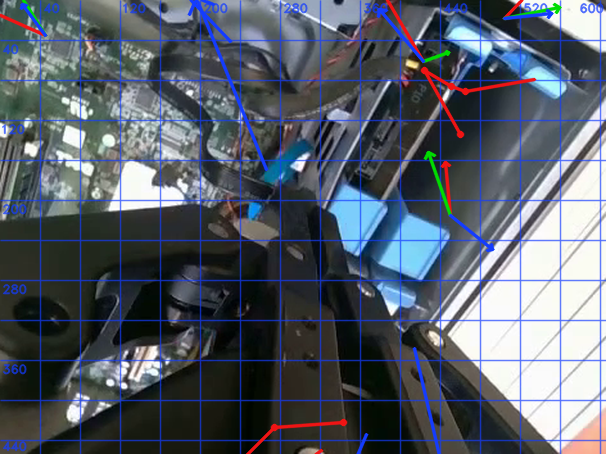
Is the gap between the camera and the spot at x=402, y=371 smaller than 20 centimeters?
Yes
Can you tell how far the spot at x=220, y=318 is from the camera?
11.1 centimeters
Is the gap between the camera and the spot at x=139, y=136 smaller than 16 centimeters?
No
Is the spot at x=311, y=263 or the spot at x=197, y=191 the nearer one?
The spot at x=311, y=263
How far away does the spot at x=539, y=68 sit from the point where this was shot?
18.3 centimeters
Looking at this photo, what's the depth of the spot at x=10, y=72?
32.0 centimeters
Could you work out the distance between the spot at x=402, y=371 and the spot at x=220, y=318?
4.1 centimeters
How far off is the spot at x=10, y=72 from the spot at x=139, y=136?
8.9 centimeters
